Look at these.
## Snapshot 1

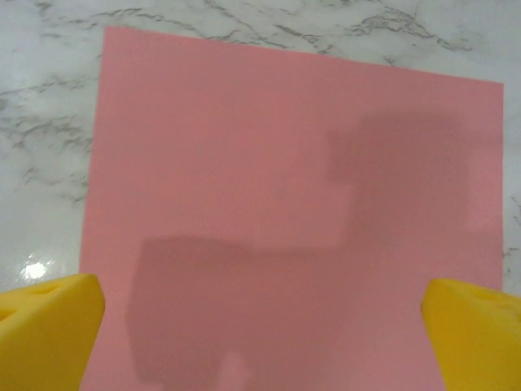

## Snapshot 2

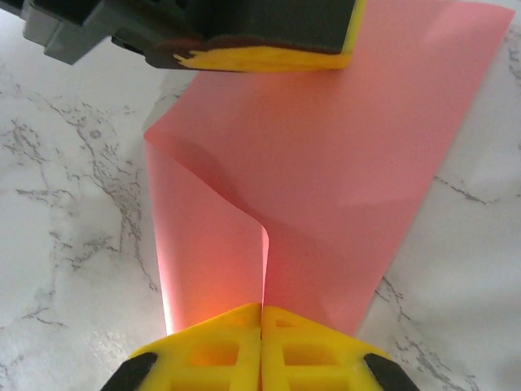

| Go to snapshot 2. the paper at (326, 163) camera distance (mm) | 110 |
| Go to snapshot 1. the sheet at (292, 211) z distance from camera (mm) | 142 |
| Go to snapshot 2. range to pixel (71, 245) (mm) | 123 |
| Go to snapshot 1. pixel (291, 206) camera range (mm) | 142 |
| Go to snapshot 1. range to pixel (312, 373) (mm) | 139 |
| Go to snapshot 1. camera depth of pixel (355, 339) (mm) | 143 |
